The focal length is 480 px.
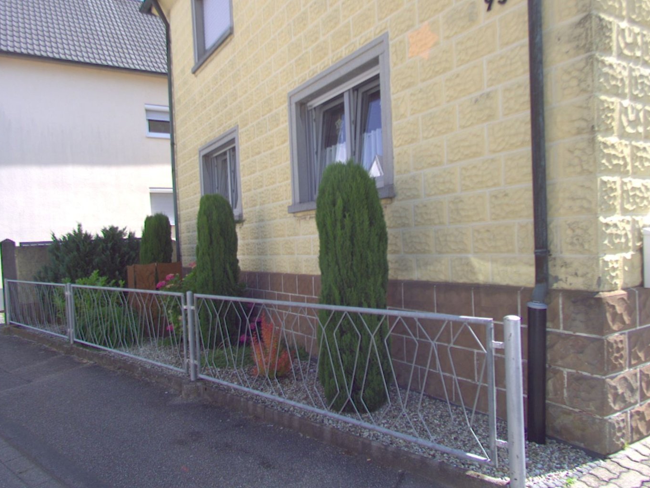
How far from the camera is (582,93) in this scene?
2996 mm

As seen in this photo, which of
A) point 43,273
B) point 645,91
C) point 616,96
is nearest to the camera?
point 616,96

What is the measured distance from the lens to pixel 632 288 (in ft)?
9.86

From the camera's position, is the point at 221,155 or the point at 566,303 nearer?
the point at 566,303

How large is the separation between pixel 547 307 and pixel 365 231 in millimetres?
1376

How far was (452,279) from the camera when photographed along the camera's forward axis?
3.90 metres

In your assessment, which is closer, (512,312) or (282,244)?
(512,312)

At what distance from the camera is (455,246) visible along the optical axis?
387 centimetres

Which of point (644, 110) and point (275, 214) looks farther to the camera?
point (275, 214)

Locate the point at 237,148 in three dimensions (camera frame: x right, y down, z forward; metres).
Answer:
(-1.36, -1.43, 7.32)

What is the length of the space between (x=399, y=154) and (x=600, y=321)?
6.97 feet

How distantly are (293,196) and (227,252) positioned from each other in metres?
1.16

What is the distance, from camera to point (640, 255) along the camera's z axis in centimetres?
312

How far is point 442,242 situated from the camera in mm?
4009

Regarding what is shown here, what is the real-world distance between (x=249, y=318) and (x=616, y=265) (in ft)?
16.4

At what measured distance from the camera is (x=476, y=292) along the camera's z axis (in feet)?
12.0

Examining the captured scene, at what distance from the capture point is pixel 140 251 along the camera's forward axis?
9.99m

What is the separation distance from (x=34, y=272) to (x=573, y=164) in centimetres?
929

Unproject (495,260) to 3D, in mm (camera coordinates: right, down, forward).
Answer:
(1248, 120, 3581)

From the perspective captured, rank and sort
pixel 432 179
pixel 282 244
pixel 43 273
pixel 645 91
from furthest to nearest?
1. pixel 43 273
2. pixel 282 244
3. pixel 432 179
4. pixel 645 91

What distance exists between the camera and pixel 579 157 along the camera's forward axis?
3016 millimetres

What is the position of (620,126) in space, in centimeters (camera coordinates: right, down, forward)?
(179, -69, 304)

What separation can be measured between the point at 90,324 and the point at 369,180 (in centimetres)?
500
